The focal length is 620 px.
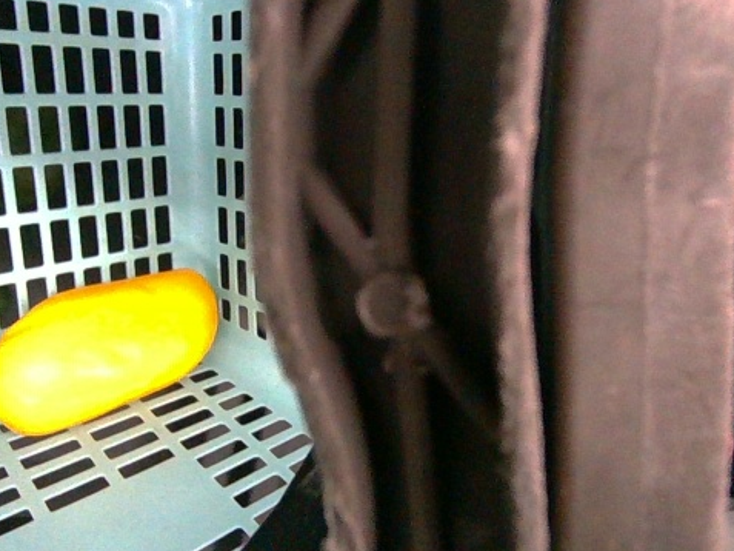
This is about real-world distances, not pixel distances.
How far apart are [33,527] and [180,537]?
0.057m

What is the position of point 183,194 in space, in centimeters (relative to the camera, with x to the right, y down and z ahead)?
(-9.8, -4.3, 32.9)

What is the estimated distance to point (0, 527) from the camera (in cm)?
23.9

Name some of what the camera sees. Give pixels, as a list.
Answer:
- handle (500, 260)

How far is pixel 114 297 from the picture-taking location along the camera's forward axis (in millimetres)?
299

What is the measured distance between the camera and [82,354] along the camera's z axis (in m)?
0.279

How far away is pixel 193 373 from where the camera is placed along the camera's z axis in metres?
0.340

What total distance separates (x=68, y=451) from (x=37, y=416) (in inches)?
0.85

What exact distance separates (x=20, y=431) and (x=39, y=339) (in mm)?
42

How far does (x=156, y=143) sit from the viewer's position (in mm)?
307

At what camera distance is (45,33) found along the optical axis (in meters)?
0.264

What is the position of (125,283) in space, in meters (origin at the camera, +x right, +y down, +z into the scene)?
(-0.121, 0.004, 0.309)

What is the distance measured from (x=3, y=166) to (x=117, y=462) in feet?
0.451

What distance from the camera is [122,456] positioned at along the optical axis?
0.906ft

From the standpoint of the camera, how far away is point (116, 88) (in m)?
0.287
